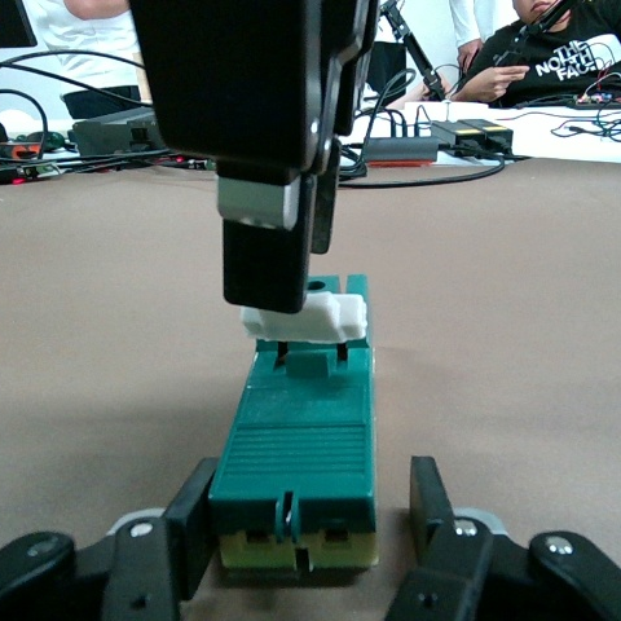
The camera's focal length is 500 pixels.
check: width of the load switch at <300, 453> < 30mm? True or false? False
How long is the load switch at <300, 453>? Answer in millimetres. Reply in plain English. End to end, the load switch at <300, 453> spans about 69mm.
